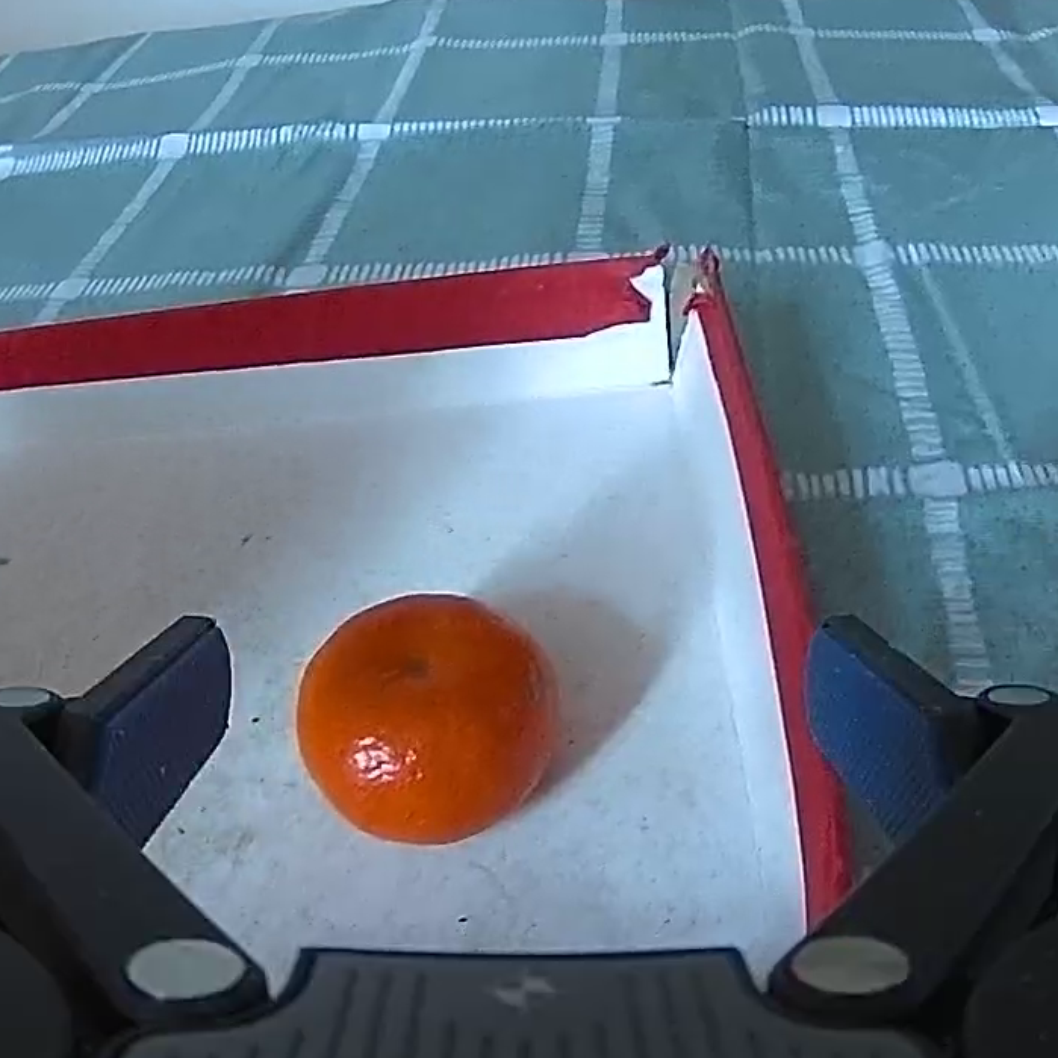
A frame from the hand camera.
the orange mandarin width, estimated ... 1.7 in
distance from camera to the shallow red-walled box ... 11.1 in
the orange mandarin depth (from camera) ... 6.9 in
